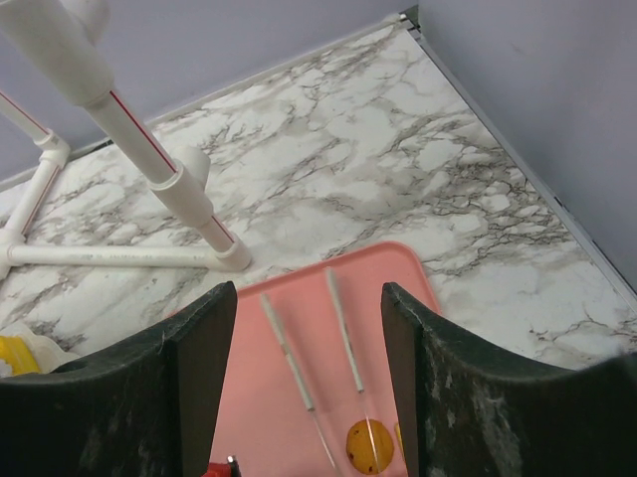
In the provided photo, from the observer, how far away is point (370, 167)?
19.53 inches

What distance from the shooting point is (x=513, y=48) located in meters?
0.44

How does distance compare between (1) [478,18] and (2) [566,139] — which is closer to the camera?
(2) [566,139]

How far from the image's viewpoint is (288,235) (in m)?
0.48

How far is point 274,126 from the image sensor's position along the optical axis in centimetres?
57.1

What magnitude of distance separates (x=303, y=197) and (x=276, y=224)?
1.92 inches

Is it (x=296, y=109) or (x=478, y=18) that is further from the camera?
(x=296, y=109)

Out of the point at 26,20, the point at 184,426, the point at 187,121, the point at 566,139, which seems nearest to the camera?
the point at 184,426

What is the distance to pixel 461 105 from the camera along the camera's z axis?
20.17 inches

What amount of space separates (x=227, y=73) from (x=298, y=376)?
0.49 metres

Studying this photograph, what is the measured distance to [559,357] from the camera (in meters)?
0.35

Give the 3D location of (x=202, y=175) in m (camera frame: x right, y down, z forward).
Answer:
(-0.107, -0.059, 0.351)

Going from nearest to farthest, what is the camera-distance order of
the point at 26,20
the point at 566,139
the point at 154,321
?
the point at 26,20, the point at 566,139, the point at 154,321

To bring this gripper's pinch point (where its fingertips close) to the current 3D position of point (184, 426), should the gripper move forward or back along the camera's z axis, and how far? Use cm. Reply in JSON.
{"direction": "back", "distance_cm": 5.3}

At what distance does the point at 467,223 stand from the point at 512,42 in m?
0.21

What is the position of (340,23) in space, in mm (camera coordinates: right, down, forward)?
(31, -353, 625)

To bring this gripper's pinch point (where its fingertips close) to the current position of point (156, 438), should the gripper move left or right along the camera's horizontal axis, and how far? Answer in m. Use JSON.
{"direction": "left", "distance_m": 0.028}

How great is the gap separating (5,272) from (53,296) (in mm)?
94

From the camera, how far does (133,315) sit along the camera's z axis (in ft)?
1.54

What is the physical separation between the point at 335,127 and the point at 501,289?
303 mm

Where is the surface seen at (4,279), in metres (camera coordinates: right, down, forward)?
(-0.449, 0.054, 0.545)

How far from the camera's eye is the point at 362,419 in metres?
0.36

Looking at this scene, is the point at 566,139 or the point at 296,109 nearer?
the point at 566,139

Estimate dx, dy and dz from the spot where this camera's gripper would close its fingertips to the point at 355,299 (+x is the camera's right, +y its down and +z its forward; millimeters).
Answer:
(42, 42, 265)

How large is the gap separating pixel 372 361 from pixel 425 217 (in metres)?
0.17

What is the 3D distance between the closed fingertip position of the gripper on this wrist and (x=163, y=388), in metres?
0.07

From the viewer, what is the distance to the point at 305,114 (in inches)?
22.40
